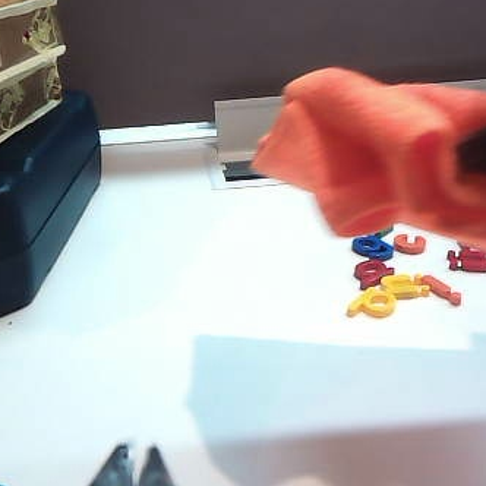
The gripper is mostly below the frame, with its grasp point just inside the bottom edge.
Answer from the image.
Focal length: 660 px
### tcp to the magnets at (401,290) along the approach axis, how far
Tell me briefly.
Still 29.6 centimetres.

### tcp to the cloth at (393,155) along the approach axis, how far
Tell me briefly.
Still 14.4 centimetres.

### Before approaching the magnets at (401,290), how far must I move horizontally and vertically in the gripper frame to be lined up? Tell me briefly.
Move the gripper 14.0 centimetres right and 18.2 centimetres down.

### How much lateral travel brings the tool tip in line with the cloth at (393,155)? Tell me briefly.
My estimate is 7.4 centimetres right.

